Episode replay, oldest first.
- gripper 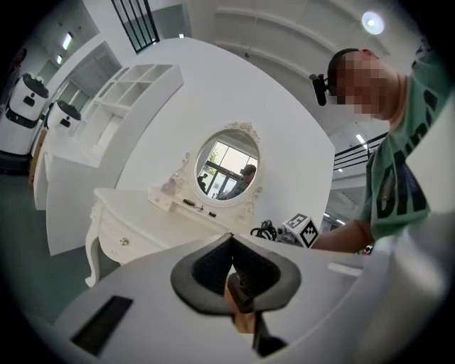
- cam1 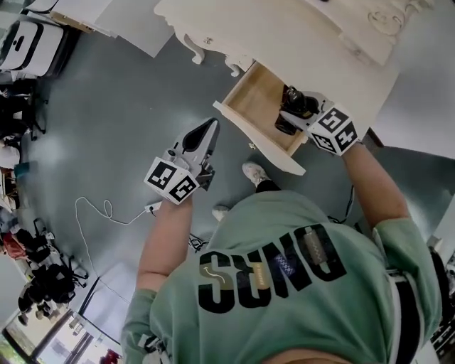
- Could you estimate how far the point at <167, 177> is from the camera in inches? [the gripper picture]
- 31.0 inches
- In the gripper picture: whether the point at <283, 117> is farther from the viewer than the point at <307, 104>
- no
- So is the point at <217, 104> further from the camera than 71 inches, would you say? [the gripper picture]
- no
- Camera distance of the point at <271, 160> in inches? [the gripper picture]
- 34.2 inches
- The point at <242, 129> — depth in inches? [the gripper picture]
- 33.0 inches
